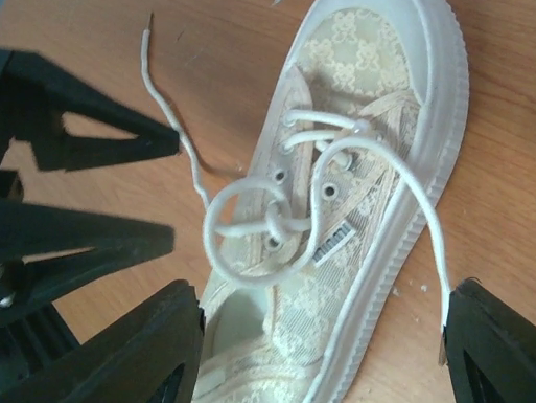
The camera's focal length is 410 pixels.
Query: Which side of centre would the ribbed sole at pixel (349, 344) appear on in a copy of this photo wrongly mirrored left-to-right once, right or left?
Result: Left.
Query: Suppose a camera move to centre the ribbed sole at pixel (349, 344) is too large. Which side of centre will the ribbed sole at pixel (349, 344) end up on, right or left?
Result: Left.
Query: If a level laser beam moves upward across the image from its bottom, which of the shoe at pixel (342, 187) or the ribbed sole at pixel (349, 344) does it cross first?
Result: The ribbed sole.
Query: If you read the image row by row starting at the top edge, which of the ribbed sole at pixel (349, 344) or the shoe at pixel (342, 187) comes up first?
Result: The shoe.
